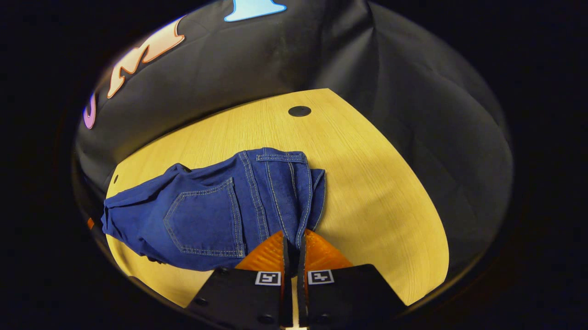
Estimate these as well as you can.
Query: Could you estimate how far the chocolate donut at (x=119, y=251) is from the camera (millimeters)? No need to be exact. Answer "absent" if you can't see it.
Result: absent
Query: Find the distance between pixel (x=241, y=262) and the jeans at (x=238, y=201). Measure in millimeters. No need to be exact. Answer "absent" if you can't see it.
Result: 106
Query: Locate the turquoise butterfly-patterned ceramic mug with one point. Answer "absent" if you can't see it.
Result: absent
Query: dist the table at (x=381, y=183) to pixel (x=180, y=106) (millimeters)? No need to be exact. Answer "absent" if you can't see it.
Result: 518
